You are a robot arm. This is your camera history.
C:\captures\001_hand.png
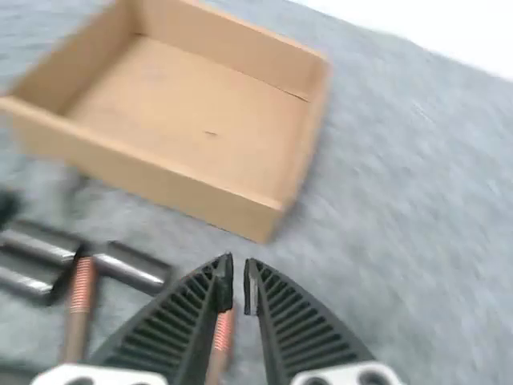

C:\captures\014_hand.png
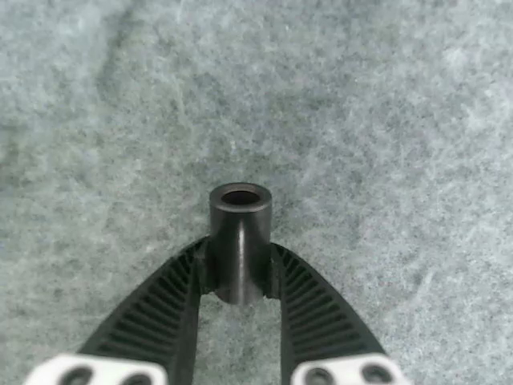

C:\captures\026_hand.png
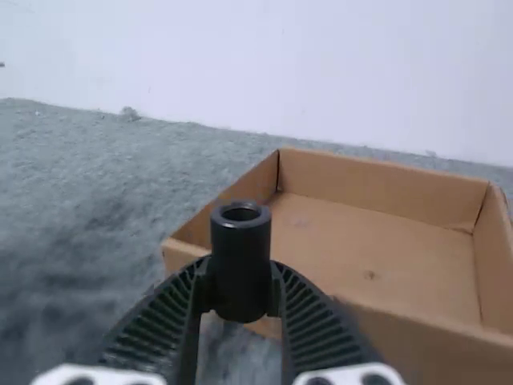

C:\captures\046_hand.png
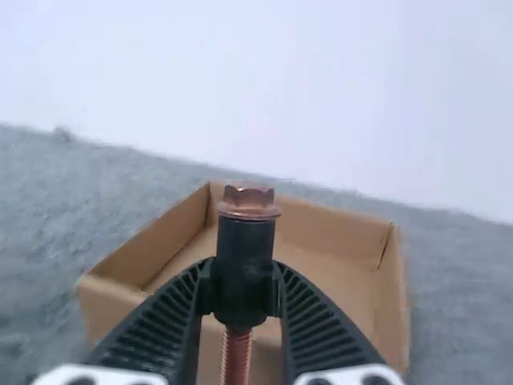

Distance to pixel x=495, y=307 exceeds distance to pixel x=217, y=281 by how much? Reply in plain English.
From the camera, pixel x=495, y=307 is more distant than pixel x=217, y=281 by 181 mm.
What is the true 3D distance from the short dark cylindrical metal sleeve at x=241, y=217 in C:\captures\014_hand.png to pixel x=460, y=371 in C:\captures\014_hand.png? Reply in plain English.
Straight-line distance, the short dark cylindrical metal sleeve at x=241, y=217 in C:\captures\014_hand.png to pixel x=460, y=371 in C:\captures\014_hand.png: 115 mm.
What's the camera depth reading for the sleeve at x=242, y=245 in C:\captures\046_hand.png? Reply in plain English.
The depth of the sleeve at x=242, y=245 in C:\captures\046_hand.png is 116 mm.
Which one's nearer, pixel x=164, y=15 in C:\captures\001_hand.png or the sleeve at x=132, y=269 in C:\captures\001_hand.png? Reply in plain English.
Of pixel x=164, y=15 in C:\captures\001_hand.png and the sleeve at x=132, y=269 in C:\captures\001_hand.png, the one in front from the camera's view is the sleeve at x=132, y=269 in C:\captures\001_hand.png.
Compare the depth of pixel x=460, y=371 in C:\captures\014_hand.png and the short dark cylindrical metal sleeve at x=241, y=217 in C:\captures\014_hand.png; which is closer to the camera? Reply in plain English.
From the camera's viewpoint, the closer of pixel x=460, y=371 in C:\captures\014_hand.png and the short dark cylindrical metal sleeve at x=241, y=217 in C:\captures\014_hand.png is the short dark cylindrical metal sleeve at x=241, y=217 in C:\captures\014_hand.png.
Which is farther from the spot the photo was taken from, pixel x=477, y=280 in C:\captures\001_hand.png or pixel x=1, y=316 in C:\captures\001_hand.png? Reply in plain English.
Ranking pixel x=477, y=280 in C:\captures\001_hand.png and pixel x=1, y=316 in C:\captures\001_hand.png by depth, the farther comes out as pixel x=477, y=280 in C:\captures\001_hand.png.
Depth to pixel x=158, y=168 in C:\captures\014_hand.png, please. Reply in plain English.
The depth of pixel x=158, y=168 in C:\captures\014_hand.png is 129 mm.
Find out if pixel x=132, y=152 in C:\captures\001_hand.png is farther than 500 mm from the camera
no
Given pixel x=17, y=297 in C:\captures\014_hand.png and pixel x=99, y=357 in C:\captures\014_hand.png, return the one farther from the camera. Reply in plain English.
Of pixel x=17, y=297 in C:\captures\014_hand.png and pixel x=99, y=357 in C:\captures\014_hand.png, the more remote from the camera is pixel x=17, y=297 in C:\captures\014_hand.png.
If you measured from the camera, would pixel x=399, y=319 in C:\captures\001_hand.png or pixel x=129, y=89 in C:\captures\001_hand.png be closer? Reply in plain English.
The nearer to the camera, of pixel x=399, y=319 in C:\captures\001_hand.png and pixel x=129, y=89 in C:\captures\001_hand.png, is pixel x=399, y=319 in C:\captures\001_hand.png.
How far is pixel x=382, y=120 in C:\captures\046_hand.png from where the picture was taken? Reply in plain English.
The depth of pixel x=382, y=120 in C:\captures\046_hand.png is 464 mm.
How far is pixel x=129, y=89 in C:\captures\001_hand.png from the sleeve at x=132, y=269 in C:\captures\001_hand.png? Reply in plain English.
The 3D distance between pixel x=129, y=89 in C:\captures\001_hand.png and the sleeve at x=132, y=269 in C:\captures\001_hand.png comes to 162 mm.
